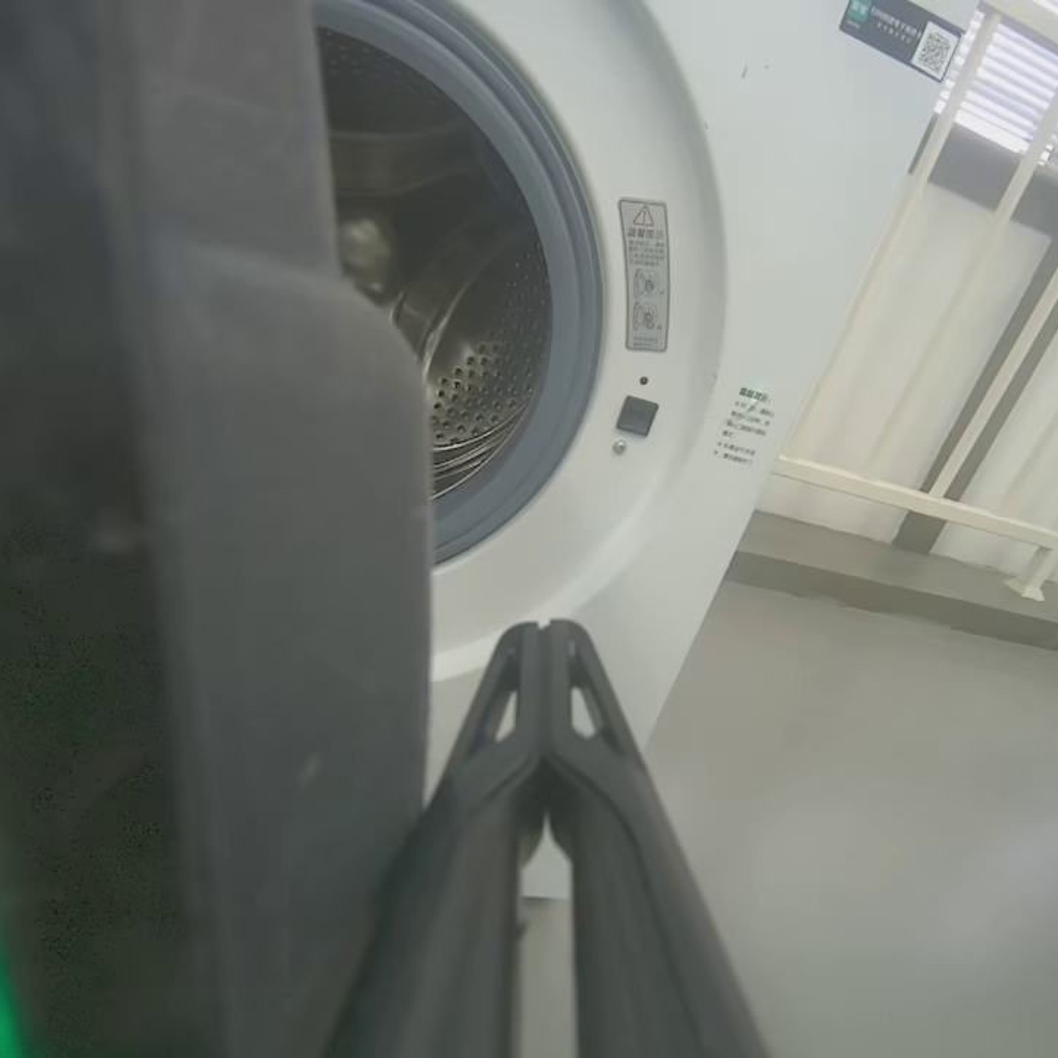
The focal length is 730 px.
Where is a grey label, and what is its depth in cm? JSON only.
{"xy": [645, 275], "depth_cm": 40.3}
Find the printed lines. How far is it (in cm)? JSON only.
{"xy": [753, 426], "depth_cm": 44.2}
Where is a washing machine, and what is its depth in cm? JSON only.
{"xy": [782, 221], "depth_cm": 38.9}
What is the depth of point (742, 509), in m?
0.466
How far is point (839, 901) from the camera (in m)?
0.750
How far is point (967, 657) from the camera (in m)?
1.339
